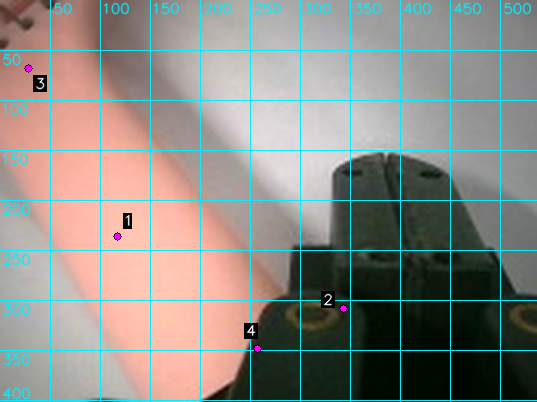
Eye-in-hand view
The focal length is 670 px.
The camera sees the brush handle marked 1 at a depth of 9.5cm.
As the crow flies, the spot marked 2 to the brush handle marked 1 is 3.8cm.
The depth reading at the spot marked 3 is 10.9cm.
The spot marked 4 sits 6.7cm from the camera.
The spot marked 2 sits 7.2cm from the camera.
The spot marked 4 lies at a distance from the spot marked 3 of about 6.7cm.
